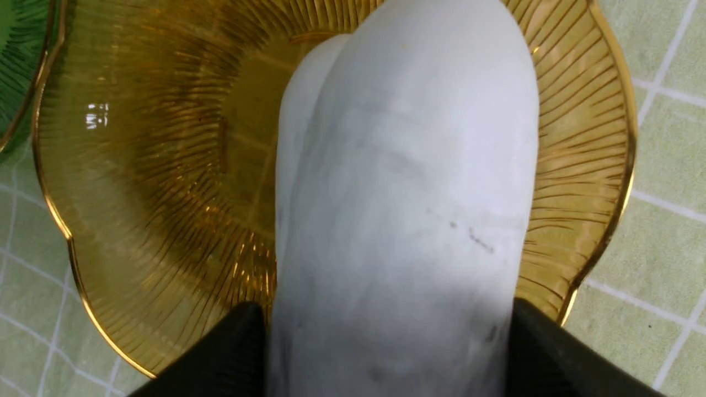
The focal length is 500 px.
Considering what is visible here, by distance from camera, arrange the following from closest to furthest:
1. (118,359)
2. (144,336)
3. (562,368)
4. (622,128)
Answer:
(562,368) → (622,128) → (144,336) → (118,359)

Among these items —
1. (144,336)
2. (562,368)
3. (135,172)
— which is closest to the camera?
(562,368)

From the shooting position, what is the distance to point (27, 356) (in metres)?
0.30

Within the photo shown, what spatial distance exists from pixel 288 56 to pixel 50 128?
118 mm

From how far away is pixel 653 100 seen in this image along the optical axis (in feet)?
0.63

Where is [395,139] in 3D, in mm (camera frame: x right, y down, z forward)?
(6, -12, 89)

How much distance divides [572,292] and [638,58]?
95 mm

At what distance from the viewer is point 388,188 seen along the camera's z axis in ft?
0.29

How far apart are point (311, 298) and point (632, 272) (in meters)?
0.16

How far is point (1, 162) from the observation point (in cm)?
28.3

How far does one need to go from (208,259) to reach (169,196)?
0.04 m

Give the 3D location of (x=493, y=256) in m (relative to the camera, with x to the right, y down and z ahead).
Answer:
(0.024, 0.009, 0.093)

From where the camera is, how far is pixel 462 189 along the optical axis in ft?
0.29

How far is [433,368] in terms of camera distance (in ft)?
0.30

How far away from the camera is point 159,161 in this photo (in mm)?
257

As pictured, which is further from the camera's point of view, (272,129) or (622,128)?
(272,129)

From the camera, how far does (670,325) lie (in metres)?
0.20

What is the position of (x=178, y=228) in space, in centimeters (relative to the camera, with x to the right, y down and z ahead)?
(-9.5, 1.1, 25.7)

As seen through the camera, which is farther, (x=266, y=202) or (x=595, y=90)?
(x=266, y=202)

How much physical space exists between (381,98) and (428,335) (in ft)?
0.14

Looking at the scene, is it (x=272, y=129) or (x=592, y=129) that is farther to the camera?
(x=272, y=129)

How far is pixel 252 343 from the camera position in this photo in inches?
4.10

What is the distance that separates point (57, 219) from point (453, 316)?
221mm
